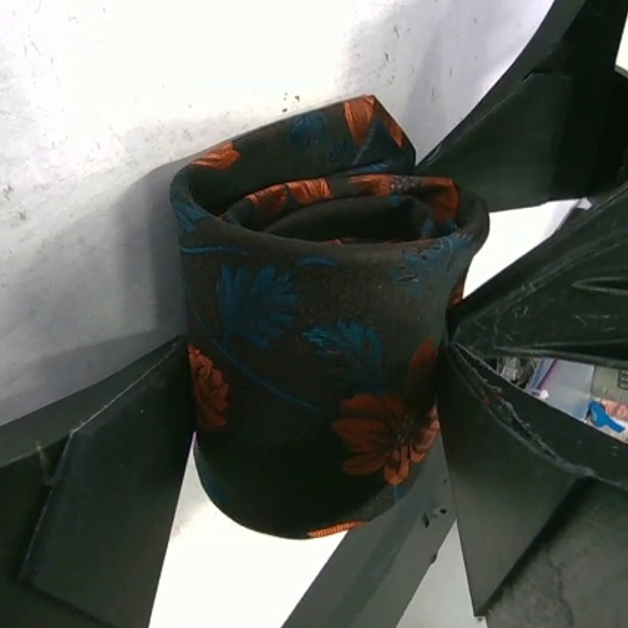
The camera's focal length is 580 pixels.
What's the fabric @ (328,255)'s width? 5.7 cm
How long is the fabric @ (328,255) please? 10.7 cm
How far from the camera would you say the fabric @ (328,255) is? 10.9 cm
